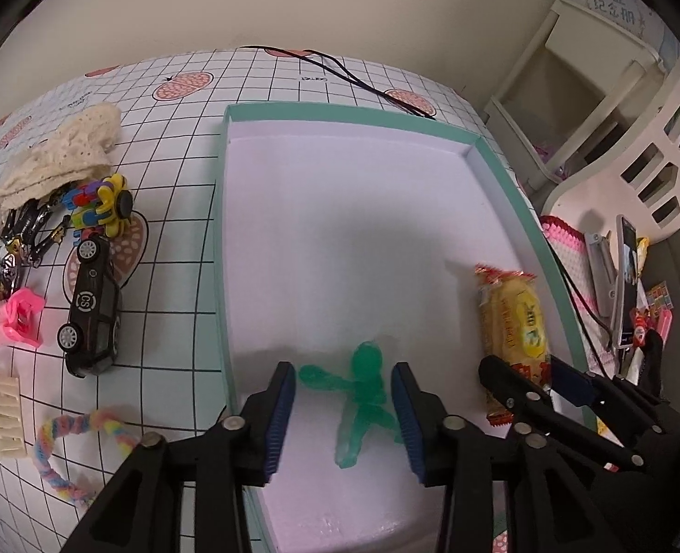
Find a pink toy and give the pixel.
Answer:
(10, 321)

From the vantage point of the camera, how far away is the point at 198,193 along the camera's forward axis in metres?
0.176

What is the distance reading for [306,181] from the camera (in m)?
0.193

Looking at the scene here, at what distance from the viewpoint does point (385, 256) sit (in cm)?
18.2

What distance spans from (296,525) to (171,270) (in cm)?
15.9

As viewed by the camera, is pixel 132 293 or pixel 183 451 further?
pixel 132 293

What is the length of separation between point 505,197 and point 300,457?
26.3 cm

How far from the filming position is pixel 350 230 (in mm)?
185

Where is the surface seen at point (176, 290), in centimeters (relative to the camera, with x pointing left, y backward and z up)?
(9.3, -14.3, -0.6)

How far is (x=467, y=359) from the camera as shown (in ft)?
0.536

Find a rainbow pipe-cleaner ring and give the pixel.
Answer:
[74,447]

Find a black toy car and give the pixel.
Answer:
(90, 308)

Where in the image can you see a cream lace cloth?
[56, 160]

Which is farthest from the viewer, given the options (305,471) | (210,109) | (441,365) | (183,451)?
(210,109)

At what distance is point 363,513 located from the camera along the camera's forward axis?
0.111 m

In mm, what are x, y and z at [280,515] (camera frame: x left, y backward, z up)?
(30, -103, -119)

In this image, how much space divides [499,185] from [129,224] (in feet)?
1.006

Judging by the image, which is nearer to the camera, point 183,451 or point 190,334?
point 183,451

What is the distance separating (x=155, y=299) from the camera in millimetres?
138

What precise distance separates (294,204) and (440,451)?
163 millimetres

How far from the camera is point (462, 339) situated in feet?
0.555
